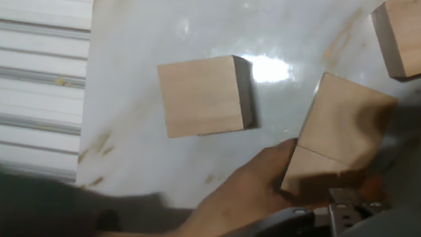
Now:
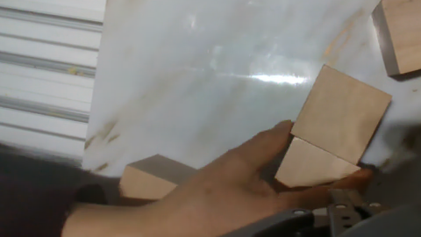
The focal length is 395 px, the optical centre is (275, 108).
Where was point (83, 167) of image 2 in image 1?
[77, 182]
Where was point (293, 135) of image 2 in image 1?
[298, 146]
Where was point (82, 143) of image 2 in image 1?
[75, 157]
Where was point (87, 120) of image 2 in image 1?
[79, 133]
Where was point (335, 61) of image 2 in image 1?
[335, 64]
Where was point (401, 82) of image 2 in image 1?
[403, 82]
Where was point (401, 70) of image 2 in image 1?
[407, 74]
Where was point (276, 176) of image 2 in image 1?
[283, 185]
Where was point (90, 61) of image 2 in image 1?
[79, 71]
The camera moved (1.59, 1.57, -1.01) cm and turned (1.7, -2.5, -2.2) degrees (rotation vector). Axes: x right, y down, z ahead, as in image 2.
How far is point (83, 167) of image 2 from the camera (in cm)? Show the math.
Match in image 1: (77, 182)
Lens distortion: small
With the camera's turn undone = (77, 182) rotated by (-1.7, 2.5, 2.2) degrees = (94, 185)
Shift in y = 185 - 167 = 18 px
Pixels from centre = 185 - 108 = 77 px
Depth = (focal length × move down - pixels from centre × move ahead) / shift = (395 × 1.57 - 77 × (-1.01)) / 18 = (620.15 - (-77.77)) / 18 = 697.92 / 18 = 38.8 cm
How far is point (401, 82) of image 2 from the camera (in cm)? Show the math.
Match in image 1: (403, 82)
Lens distortion: small
With the camera's turn undone = (403, 82) rotated by (-1.7, 2.5, 2.2) degrees = (423, 99)
Shift in x = 423 - 401 = 22 px
Pixels from centre = 423 - 275 = 148 px
Depth = (focal length × move right - pixels from centre × move ahead) / shift = (395 × 1.59 - 148 × (-1.01)) / 22 = (628.05 - (-149.48)) / 22 = 777.53 / 22 = 35.3 cm
